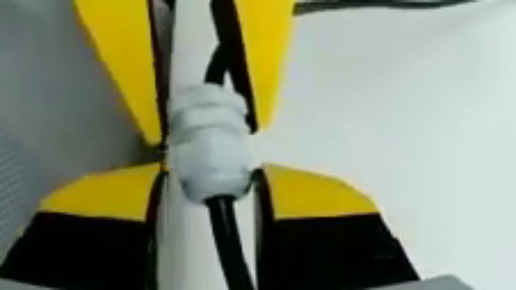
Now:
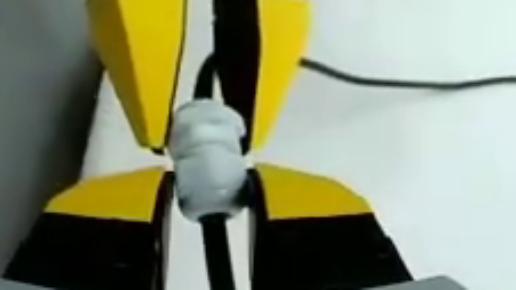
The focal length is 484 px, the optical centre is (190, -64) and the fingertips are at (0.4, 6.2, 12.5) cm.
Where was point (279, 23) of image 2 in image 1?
out of view
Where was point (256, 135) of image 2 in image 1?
[261, 110]
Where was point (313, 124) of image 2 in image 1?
[388, 59]
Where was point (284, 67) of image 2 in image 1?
[274, 33]
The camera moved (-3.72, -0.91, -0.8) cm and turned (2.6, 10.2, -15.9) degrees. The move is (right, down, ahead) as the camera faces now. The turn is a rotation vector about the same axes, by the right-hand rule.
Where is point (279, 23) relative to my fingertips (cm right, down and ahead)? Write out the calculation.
Same point in image 1: out of view, so can't triangulate
Depth ≈ 14.8 cm
Right of the camera = (x - centre x) × depth / focal length = (279 - 190) × 14.8 / 484 = 2.7 cm
Down from the camera = (y - centre y) × depth / focal length = (23 - (-64)) × 14.8 / 484 = 2.7 cm
Offset = (right, down, depth) - fingertips = (2.7, 2.7, 14.8) - (0.4, 6.2, 12.5) = (2.3, -3.5, 2.3) cm
Would closing now pinch that exact spot? no
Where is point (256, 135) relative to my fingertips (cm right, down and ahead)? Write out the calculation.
Same point in image 1: (261, 110)
Lens distortion: noticeable, but triangulation still works here
Corrected for the turn = (261, 110) rotated by (-2.6, -10.2, 15.9) degrees = (122, 136)
Parallax in x = 122 - 256 = -134 px
Pixels from centre = 122 - 190 = -68 px
Depth = (focal length × move right - pixels from centre × move ahead) / parallax = (484 × (-3.72) - (-68) × (-0.8)) / (-134) = (-1800.48 - 54.4) / (-134) = -1854.88 / (-134) = 13.8 cm
Right of the camera ≈ 2.0 cm
Down from the camera ≈ 6.1 cm
Offset = (right, down, depth) - fingertips = (2.0, 6.1, 13.8) - (0.4, 6.2, 12.5) = (1.6, -0.1, 1.3) cm
Would closing now pinch that exact spot? maybe
